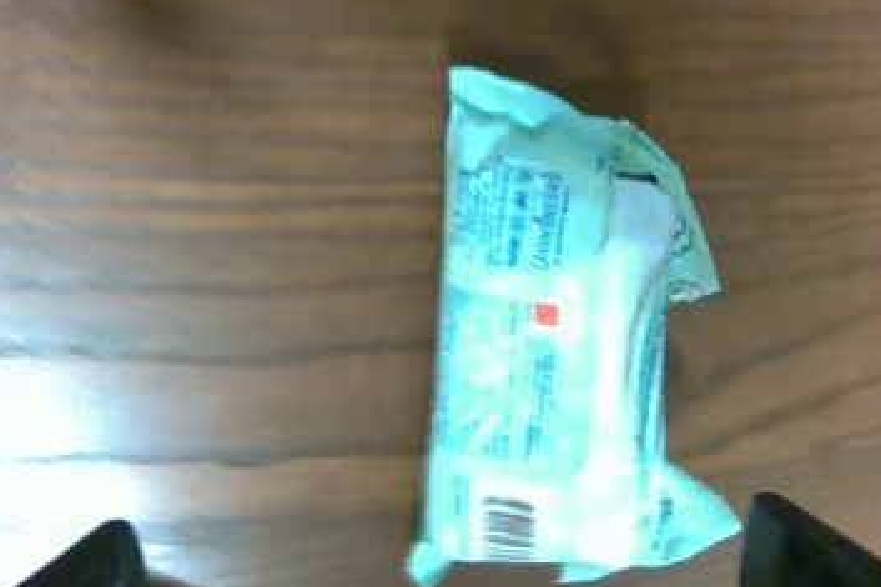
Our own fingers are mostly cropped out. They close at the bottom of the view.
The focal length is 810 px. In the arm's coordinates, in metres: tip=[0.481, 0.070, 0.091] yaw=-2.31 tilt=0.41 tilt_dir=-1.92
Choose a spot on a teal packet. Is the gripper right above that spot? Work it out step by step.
Teal packet: at (575, 243)
Spot straight below the gripper: (262, 326)
Gap right in the picture ≈ 0.060 m
Gap up in the picture ≈ 0.022 m
Picture right, in the arm's axes = (cos(yaw), sin(yaw)) = (cos(-2.31), sin(-2.31)) = (-0.674, -0.739)
Picture up, in the arm's axes = (-sin(yaw), cos(yaw)) = (0.739, -0.674)
Move = gap right × picture right + gap up × picture up = 0.060 × (-0.674, -0.739) + 0.022 × (0.739, -0.674) = (-0.024, -0.059) m
New position = tip + move = (0.481, 0.070) + (-0.024, -0.059) = (0.457, 0.011) m
Length of the move = √((-0.024)² + (-0.059)²) = 0.064 m
Lined up (within 0.02 m)? 0.064 ≥ 0.02, so no
